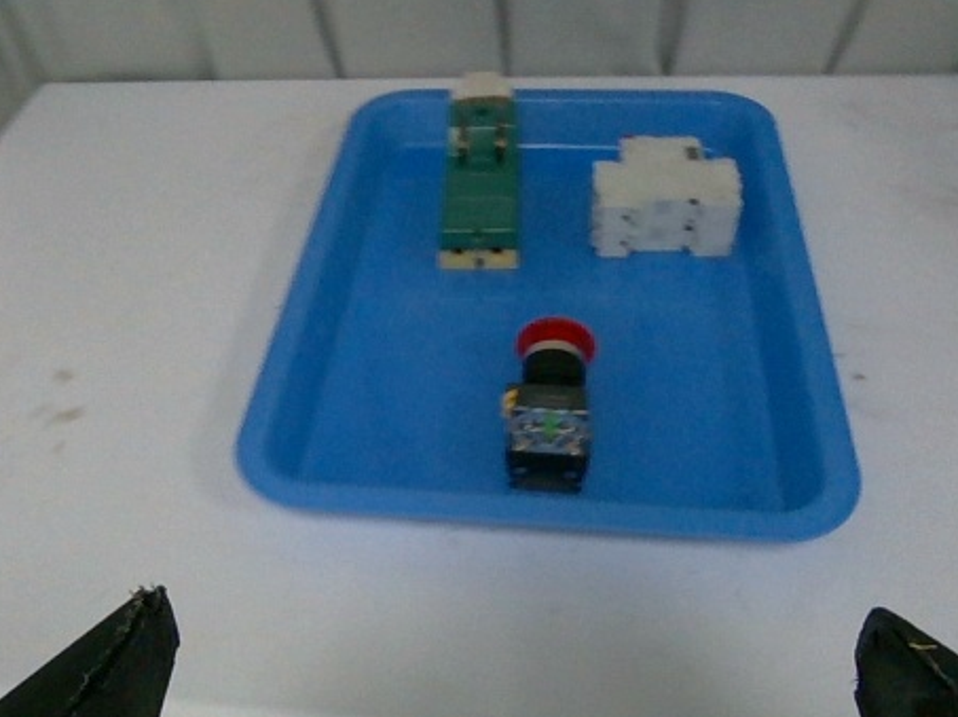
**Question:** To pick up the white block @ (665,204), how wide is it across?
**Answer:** Roughly 8 cm.

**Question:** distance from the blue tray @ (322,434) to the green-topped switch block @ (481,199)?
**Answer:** My estimate is 17 cm.

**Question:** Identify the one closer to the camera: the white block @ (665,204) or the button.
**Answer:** The button is in front.

